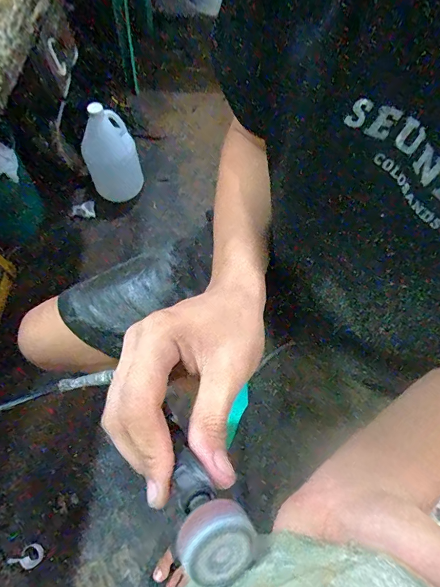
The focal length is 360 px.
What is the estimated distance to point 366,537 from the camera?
15.2 cm

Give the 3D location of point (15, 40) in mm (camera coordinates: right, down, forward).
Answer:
(-305, -377, 543)

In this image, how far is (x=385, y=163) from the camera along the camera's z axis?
235 mm

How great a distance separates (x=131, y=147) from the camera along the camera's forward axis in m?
1.090

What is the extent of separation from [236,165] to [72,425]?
28.57 inches

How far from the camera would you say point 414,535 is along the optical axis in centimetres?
14.9

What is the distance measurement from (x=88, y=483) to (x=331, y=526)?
2.698ft

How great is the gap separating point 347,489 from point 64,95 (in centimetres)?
86.9

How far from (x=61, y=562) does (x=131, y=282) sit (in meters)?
0.684

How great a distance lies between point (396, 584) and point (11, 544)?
0.908 metres

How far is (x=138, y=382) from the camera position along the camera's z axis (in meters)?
0.194

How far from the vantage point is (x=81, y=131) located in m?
0.937

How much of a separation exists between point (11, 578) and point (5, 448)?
259 millimetres

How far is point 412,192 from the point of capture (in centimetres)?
22.4

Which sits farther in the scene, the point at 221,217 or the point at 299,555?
the point at 221,217

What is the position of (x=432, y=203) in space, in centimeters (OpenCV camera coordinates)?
(12.6, -5.3, 21.5)

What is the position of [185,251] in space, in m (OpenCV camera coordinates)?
(-0.047, -0.057, 0.500)

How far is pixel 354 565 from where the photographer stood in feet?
0.468

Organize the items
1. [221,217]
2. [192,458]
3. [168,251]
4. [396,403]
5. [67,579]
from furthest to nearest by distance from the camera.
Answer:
1. [67,579]
2. [168,251]
3. [221,217]
4. [396,403]
5. [192,458]

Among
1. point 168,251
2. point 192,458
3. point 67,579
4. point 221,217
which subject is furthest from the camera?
point 67,579

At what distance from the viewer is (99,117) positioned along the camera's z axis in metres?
0.975

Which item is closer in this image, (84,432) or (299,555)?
(299,555)
